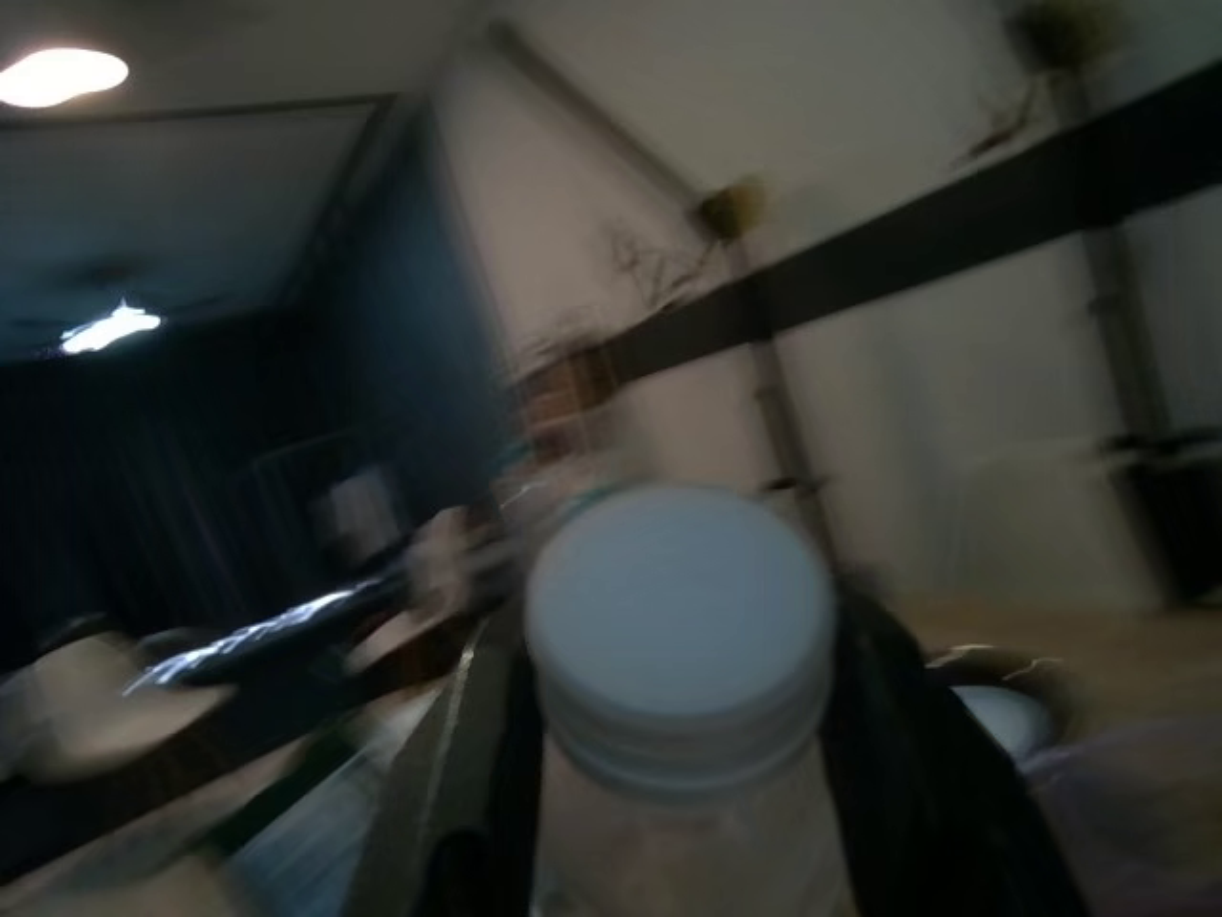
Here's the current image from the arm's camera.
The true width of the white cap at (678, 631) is 3.3 centimetres.
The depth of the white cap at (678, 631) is 8.1 centimetres.
